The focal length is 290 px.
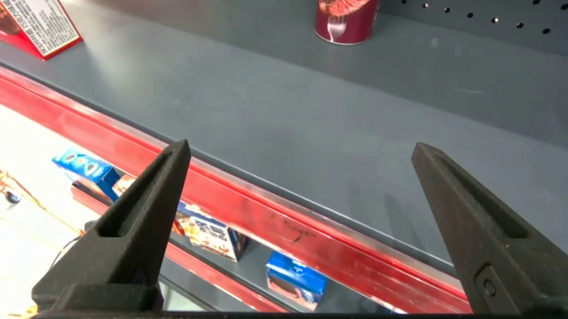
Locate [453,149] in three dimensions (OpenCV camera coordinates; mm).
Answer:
(164, -11, 271)

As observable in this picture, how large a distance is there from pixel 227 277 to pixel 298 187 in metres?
0.379

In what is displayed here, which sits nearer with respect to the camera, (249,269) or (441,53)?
(441,53)

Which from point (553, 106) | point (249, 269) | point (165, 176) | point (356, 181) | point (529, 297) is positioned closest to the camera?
point (529, 297)

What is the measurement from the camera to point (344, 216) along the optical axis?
0.225 metres

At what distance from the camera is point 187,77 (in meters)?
0.310

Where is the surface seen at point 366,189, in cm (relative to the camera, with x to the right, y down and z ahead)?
(7.1, 2.4, 24.1)

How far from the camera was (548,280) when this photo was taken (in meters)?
0.065

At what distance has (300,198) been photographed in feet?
0.768

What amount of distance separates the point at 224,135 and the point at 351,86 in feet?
0.489

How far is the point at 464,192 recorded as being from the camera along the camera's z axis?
3.68 inches

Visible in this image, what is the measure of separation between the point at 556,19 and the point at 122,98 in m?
0.485

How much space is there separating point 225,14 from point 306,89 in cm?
17.9

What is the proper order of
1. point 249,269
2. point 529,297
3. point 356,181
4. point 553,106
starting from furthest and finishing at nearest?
point 249,269
point 553,106
point 356,181
point 529,297

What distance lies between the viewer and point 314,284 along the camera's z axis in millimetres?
429

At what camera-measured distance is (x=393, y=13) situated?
385mm

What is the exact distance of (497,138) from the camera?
28.1cm

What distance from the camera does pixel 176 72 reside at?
12.43 inches

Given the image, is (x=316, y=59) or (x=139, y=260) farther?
(x=316, y=59)

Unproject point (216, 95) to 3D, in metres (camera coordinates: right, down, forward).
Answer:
(-0.067, -0.068, 0.296)

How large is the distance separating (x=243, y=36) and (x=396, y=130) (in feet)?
0.710

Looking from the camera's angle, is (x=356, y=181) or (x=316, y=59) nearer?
(x=356, y=181)

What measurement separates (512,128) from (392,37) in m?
0.174
